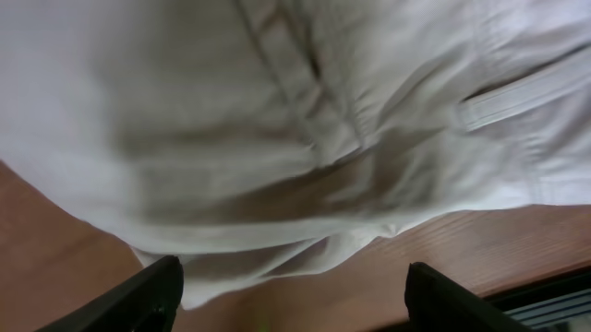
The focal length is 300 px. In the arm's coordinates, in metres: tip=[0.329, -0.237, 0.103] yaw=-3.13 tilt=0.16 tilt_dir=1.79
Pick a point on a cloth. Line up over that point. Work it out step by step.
Cloth: pixel (255, 132)
Spot straight below the gripper: (290, 121)
Gap right in the picture ≈ -0.021 m
Gap up in the picture ≈ -0.007 m
Picture right, in the arm's axes = (cos(yaw), sin(yaw)) = (cos(-3.13), sin(-3.13)) = (-1.000, -0.012)
Picture up, in the arm's axes = (-sin(yaw), cos(yaw)) = (0.012, -1.000)
Move = gap right × picture right + gap up × picture up = -0.021 × (-1.000, -0.012) + (-0.007) × (0.012, -1.000) = (0.021, 0.007) m
New position = tip + move = (0.329, -0.237) + (0.021, 0.007) = (0.350, -0.230) m
Length of the move = √(0.021² + 0.007²) = 0.022 m
Lined up before the move (within 0.02 m)? 0.022 ≥ 0.02, so no
